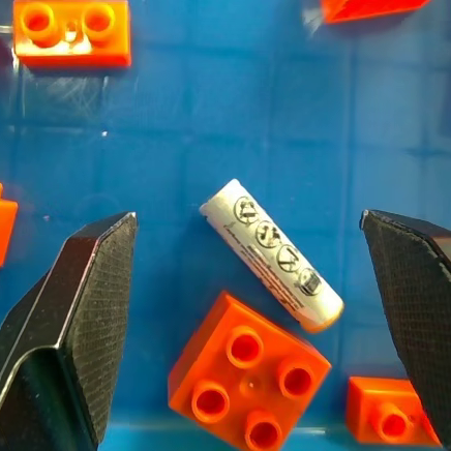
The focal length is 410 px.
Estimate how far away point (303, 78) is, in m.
0.138
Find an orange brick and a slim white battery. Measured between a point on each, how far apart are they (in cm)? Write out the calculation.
Orange brick: at (247, 366), depth ≈ 11.2 cm
Slim white battery: at (272, 256), depth ≈ 12.0 cm
Offset across the image ≈ 3.1 cm
Depth offset = 12.0 - 11.2 = 0.8 cm
Total distance = sqrt(offset across the image^2 + depth offset^2) = sqrt(3.1^2 + 0.8^2) = 3.2 cm
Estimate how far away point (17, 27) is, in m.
0.119
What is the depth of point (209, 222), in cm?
12.6
